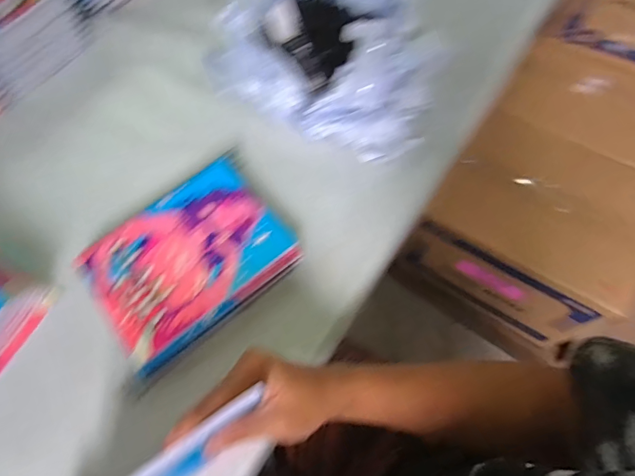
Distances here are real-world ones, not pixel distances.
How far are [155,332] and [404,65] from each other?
42.0 centimetres

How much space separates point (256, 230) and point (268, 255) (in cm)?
3.2

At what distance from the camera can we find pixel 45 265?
43.9cm

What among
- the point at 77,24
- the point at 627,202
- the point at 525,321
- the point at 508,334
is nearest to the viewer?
the point at 77,24

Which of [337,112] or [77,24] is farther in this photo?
[77,24]

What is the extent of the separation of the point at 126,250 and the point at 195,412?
0.771 feet

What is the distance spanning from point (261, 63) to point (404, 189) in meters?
0.248

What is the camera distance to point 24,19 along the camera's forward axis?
1.667ft

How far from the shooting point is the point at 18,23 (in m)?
0.506

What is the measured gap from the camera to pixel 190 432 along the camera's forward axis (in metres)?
0.259

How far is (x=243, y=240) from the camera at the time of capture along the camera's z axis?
1.448 feet

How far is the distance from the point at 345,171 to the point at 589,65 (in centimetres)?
83.3

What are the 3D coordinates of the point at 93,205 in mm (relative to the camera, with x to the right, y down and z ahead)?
(-281, -41, 484)

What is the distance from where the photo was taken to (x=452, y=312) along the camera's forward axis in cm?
119.1

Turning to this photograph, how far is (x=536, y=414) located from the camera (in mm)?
331

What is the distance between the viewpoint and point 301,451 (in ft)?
1.757

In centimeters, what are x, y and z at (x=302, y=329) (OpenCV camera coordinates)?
(-1.8, 9.6, 44.3)

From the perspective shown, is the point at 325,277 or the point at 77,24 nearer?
the point at 325,277

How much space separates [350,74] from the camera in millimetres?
495

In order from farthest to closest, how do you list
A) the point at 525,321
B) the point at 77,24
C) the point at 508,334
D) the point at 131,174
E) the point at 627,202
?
1. the point at 508,334
2. the point at 525,321
3. the point at 627,202
4. the point at 77,24
5. the point at 131,174

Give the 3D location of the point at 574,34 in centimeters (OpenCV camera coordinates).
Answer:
(61.7, -49.6, 101.5)

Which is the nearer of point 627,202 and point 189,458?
point 189,458

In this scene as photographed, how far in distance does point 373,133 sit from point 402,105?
54mm
